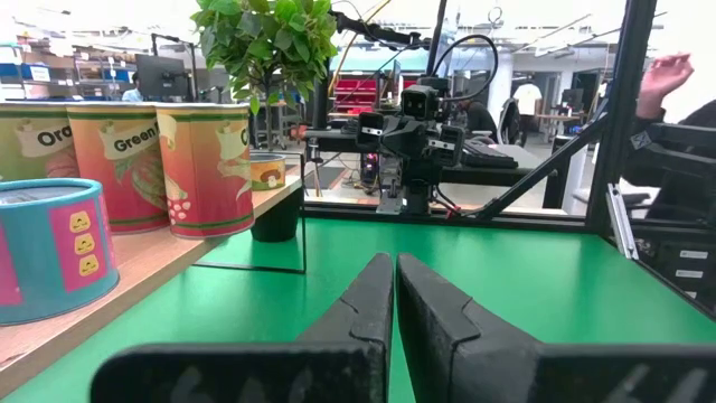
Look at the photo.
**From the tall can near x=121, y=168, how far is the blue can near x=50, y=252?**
About 4.7 inches.

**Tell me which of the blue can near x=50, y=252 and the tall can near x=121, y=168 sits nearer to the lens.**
Going with the blue can.

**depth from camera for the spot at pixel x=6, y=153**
10.5 inches, roughly.

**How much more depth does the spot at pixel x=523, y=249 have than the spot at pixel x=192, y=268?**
Close to 3.3 inches.

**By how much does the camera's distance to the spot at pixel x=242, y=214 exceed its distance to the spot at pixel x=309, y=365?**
It's 9.9 inches deeper.

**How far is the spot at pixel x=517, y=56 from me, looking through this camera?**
I'd estimate 174.7 inches.

